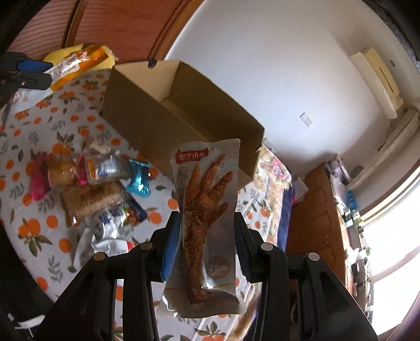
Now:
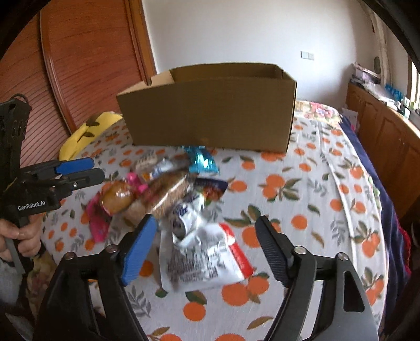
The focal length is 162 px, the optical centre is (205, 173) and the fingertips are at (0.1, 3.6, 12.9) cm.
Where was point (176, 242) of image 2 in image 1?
[94, 242]
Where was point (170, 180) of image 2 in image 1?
[107, 188]
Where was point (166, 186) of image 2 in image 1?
[102, 191]
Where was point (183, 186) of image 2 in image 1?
[115, 199]
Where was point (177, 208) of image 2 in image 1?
[103, 215]
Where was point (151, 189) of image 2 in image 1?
[90, 187]
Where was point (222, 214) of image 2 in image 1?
[132, 233]
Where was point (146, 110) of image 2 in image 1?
[126, 100]
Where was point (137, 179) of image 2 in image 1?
[83, 166]
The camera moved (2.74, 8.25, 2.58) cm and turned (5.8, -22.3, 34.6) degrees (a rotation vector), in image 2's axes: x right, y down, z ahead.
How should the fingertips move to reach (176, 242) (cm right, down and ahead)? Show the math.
Match in image 1: (94, 242)
Lens distortion: too large to triangulate
Depth by eye: about 14.8 cm
Right of the camera: about -2.8 cm
Down from the camera: about 6.8 cm
Offset = (right, down, depth) - fingertips = (-2.8, 6.8, 14.8) - (0.1, 3.6, 12.9) = (-2.9, 3.2, 1.9) cm
Between the fingers? no
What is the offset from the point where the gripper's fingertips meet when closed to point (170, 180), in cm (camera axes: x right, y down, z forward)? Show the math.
Match in image 1: (107, 188)
Lens distortion: too large to triangulate
Depth by eye: about 19.2 cm
Right of the camera: about -4.3 cm
Down from the camera: about 0.8 cm
Offset = (right, down, depth) - fingertips = (-4.3, 0.8, 19.2) - (0.1, 3.6, 12.9) = (-4.4, -2.8, 6.3) cm
Between the fingers? no
